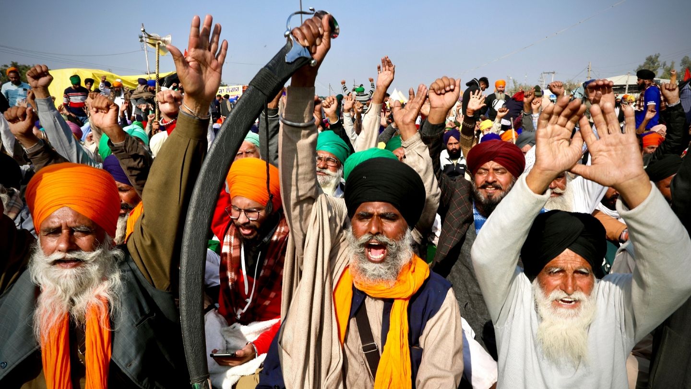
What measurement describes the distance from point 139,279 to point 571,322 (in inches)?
90.5

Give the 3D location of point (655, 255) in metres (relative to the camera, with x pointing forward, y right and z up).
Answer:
(1.76, 1.35, -0.27)

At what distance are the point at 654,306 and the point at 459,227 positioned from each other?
144cm

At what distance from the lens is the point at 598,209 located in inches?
166

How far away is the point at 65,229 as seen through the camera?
2092 millimetres

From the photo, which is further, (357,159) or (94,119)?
(357,159)

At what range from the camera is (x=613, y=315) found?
211 centimetres

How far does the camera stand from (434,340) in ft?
7.07

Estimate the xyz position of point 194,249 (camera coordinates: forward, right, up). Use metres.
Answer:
(1.65, -0.62, -0.22)

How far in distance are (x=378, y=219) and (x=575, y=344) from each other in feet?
4.09

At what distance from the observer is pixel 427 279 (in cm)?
236

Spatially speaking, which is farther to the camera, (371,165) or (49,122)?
(49,122)

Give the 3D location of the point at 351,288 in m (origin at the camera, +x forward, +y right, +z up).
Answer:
(2.34, 0.03, -0.55)

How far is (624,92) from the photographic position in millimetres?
33906

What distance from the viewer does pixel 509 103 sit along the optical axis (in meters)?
11.1

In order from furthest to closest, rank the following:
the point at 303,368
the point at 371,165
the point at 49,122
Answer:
the point at 49,122 > the point at 371,165 > the point at 303,368

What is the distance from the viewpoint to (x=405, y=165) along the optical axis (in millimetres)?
2643

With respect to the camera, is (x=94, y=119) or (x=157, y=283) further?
(x=94, y=119)

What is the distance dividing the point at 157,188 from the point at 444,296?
1602 millimetres

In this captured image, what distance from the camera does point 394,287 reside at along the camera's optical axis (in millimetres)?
2275

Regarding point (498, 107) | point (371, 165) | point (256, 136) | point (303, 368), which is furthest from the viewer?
point (498, 107)

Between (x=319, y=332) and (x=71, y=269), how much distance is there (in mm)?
1327

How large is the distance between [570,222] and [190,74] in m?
2.14
